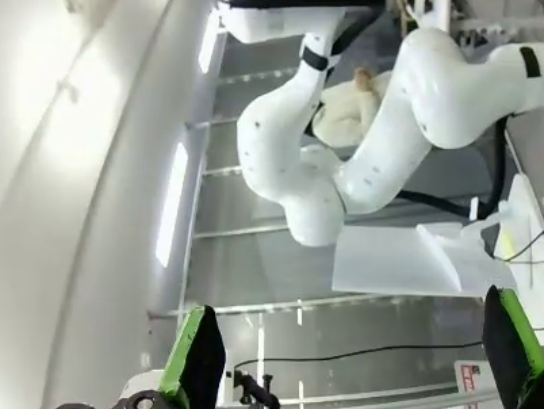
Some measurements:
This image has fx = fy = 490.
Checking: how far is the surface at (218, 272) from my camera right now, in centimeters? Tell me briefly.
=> The surface at (218, 272) is at a depth of 335.4 cm.
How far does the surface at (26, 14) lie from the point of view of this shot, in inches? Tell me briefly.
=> In this image, the depth of the surface at (26, 14) is roughly 81.3 in.
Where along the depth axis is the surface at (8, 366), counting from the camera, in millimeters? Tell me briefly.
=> The camera sees the surface at (8, 366) at a depth of 1790 mm.
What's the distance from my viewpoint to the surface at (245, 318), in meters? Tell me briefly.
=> The range from the camera to the surface at (245, 318) is 3.167 m.
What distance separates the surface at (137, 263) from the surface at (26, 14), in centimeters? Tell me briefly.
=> distance from the surface at (137, 263) to the surface at (26, 14) is roughly 159.1 cm
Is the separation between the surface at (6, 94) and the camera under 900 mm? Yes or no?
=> no
